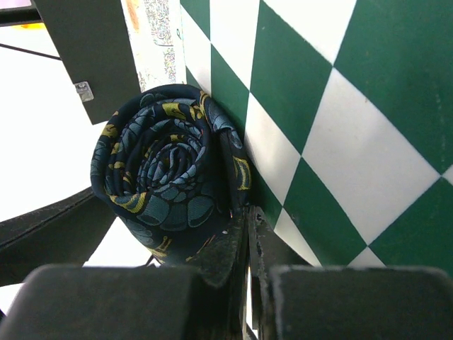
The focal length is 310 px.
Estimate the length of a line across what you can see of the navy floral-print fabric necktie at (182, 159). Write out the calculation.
Physical span ~ 6.8 cm
Endpoints: (121, 218), (227, 118)
Apparent span = sqrt((227 - 121)**2 + (218 - 118)**2) = 146 px
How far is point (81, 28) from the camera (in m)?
0.315
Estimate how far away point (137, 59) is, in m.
0.353
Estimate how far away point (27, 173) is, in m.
0.675
